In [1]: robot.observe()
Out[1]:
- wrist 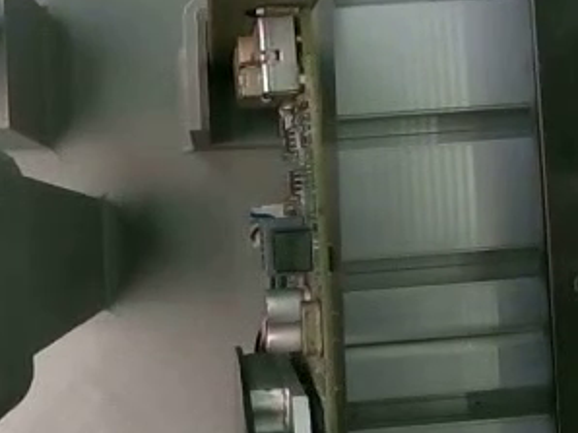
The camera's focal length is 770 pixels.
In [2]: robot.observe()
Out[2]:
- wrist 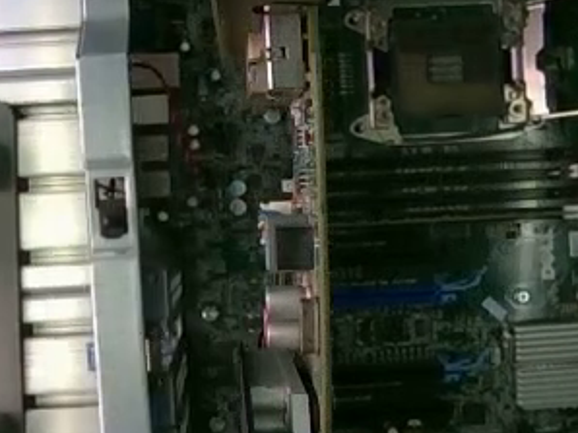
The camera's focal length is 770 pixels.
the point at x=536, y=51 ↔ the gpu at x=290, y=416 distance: 31.7 centimeters.
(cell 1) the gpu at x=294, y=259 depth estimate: 13.8 centimeters.
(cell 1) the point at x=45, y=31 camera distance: 19.4 centimeters.
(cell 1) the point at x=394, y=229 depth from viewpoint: 21.7 centimeters.
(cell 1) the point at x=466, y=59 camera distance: 21.8 centimeters.
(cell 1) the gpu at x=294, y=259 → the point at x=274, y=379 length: 2.3 centimeters.
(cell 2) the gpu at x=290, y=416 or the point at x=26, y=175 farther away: The point at x=26, y=175.
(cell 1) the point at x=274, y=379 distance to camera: 14.2 centimeters.
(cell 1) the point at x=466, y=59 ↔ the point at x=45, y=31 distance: 11.4 centimeters.
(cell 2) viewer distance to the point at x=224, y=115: 39.8 centimeters.
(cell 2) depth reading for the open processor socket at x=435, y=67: 40.6 centimeters.
